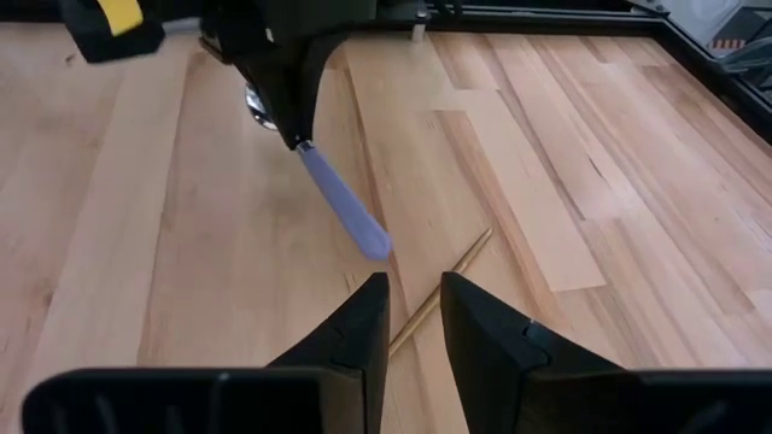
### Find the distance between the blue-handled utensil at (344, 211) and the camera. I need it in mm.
About 228 mm from the camera.

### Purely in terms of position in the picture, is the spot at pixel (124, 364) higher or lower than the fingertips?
In the picture, the spot at pixel (124, 364) appears lower than the fingertips.

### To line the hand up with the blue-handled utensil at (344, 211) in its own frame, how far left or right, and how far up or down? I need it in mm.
Shift 34 mm left and 21 mm down.

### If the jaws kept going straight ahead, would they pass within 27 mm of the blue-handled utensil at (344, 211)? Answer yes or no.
No

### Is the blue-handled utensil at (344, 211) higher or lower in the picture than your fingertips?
The blue-handled utensil at (344, 211) is higher in the picture.

